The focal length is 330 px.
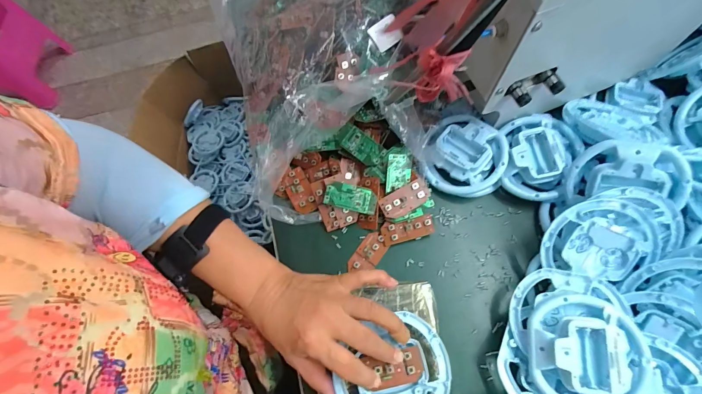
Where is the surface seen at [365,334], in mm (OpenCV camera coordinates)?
(12, 117, 284)

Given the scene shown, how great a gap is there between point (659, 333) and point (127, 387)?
432 mm

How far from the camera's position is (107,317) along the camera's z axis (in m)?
0.181

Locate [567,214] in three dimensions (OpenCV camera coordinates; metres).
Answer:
(0.216, 0.017, 0.333)

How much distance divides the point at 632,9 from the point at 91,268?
47.3cm

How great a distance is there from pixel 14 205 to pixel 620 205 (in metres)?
0.475

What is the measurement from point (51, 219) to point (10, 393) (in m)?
0.102

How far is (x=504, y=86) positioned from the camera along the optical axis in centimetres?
34.0

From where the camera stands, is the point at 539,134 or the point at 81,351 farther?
the point at 539,134

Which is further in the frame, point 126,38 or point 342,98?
point 126,38

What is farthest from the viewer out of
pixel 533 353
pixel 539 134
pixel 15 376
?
pixel 539 134

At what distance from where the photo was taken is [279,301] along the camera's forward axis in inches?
12.02

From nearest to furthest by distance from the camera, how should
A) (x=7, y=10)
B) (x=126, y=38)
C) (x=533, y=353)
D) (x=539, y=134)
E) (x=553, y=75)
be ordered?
(x=533, y=353), (x=553, y=75), (x=539, y=134), (x=7, y=10), (x=126, y=38)

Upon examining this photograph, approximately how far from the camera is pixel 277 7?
47.5cm

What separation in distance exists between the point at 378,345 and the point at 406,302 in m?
0.072

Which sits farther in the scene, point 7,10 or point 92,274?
point 7,10

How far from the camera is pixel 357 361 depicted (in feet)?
0.922

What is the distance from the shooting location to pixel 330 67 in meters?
0.408

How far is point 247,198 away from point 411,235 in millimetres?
727

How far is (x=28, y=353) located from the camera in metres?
0.153

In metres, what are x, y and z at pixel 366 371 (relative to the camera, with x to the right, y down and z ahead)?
(0.013, 0.149, 0.285)

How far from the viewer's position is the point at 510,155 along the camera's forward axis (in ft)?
1.299

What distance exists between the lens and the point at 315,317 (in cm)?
28.7
